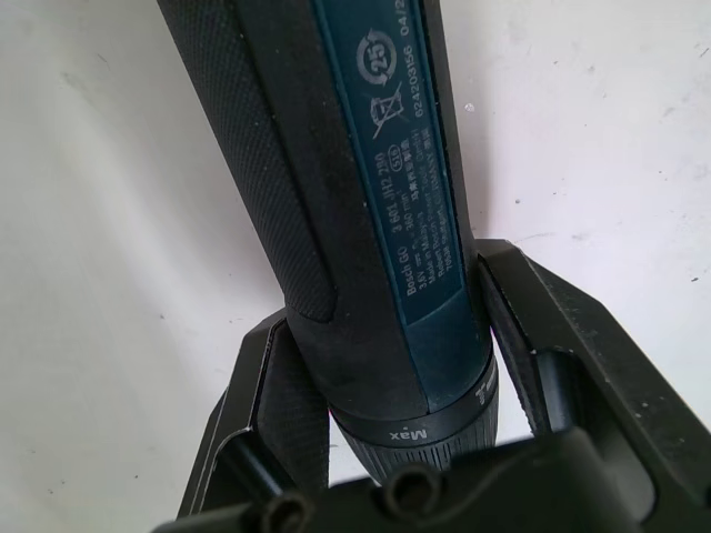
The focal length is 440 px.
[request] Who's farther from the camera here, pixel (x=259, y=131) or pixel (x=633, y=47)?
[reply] pixel (x=633, y=47)
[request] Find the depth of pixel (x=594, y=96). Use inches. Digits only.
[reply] 3.7
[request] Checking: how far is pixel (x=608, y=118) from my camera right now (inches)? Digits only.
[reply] 3.8
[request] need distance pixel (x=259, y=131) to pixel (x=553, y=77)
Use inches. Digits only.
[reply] 2.6
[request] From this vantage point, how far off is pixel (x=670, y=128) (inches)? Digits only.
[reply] 3.9
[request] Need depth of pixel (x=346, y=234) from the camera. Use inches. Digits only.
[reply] 2.5
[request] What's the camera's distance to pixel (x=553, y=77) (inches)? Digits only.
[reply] 3.6
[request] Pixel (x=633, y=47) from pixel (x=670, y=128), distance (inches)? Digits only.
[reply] 0.9
